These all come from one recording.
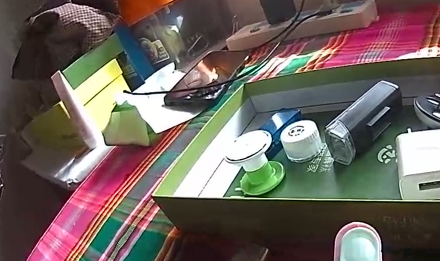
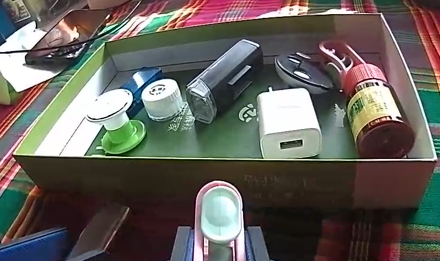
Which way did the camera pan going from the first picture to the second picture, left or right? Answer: right
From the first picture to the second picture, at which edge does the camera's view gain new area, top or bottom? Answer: bottom
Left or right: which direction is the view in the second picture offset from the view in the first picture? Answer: right
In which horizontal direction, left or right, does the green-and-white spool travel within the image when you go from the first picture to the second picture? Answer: left
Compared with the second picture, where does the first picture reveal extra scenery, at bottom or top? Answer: top
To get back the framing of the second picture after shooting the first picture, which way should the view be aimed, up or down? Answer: down
